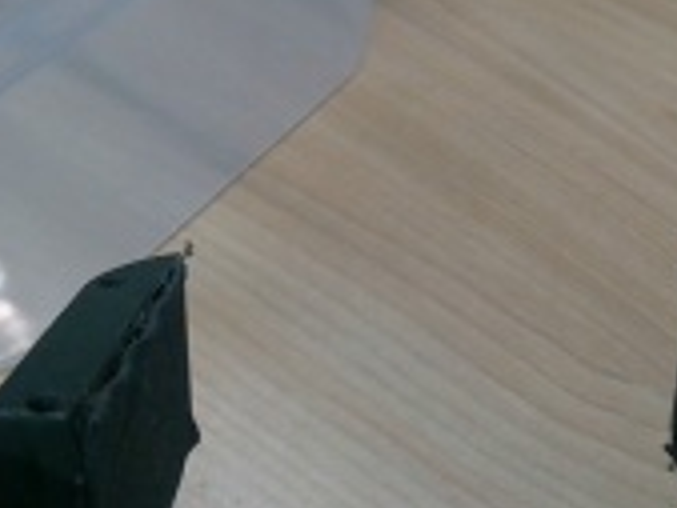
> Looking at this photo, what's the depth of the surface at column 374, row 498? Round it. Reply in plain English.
The depth of the surface at column 374, row 498 is 8 inches.
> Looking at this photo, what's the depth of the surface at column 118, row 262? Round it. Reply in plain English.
The depth of the surface at column 118, row 262 is 9 inches.
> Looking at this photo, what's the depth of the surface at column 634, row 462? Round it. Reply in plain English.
The depth of the surface at column 634, row 462 is 8 inches.
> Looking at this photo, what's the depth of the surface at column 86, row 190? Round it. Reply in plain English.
The depth of the surface at column 86, row 190 is 10 inches.
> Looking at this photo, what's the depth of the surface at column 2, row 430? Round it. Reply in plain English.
The depth of the surface at column 2, row 430 is 3 inches.
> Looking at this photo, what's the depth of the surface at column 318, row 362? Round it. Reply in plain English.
The depth of the surface at column 318, row 362 is 9 inches.
